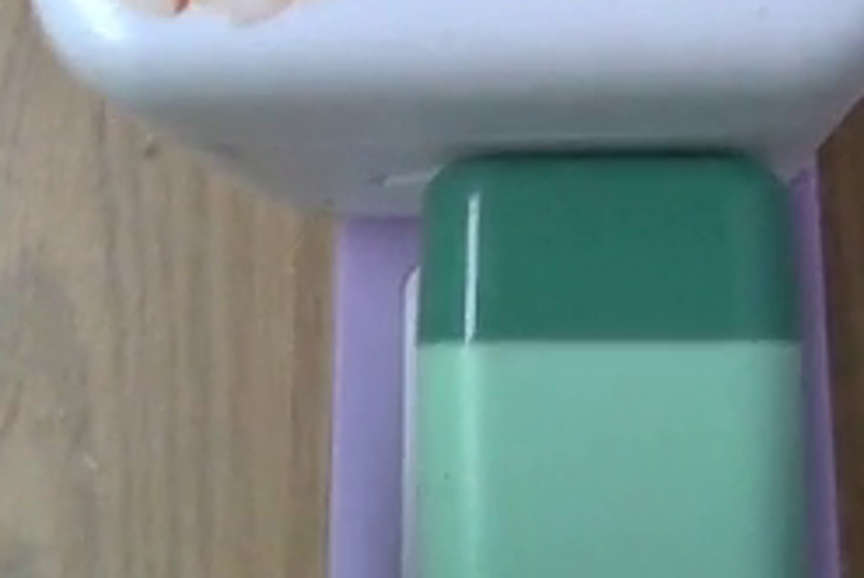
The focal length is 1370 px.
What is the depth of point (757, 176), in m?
0.094
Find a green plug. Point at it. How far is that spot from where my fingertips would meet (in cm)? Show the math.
Where the fingertips would meet: at (512, 571), depth ~ 9.6 cm
Green plug: at (606, 313), depth ~ 9.2 cm
Ahead = object depth - fingertip depth = 9.2 - 9.6 = -0.4 cm
Right of the fingertips ~ 0.6 cm
Down from the fingertips ~ -1.9 cm
Distance = sqrt(ahead**2 + right**2 + down**2) = sqrt((-0.4)**2 + 0.6**2 + (-1.9)**2) = 2.0 cm
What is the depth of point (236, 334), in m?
0.170
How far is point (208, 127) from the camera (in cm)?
9.0
